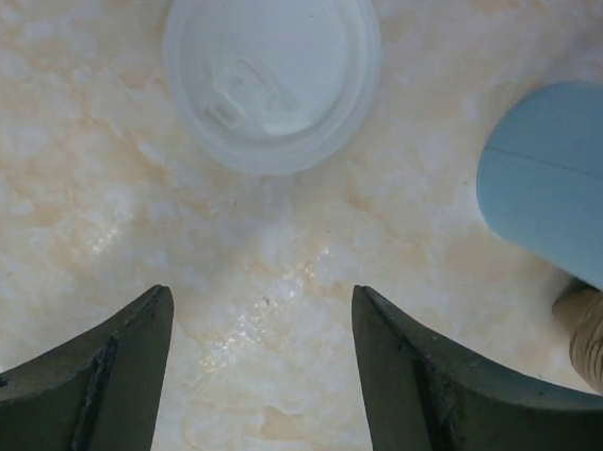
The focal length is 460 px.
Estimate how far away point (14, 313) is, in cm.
27.2
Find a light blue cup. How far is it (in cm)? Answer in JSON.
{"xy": [590, 178], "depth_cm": 20.3}
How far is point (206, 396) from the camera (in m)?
0.31
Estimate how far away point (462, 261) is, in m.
0.30
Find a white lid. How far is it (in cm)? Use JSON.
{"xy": [274, 45], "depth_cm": 19.4}
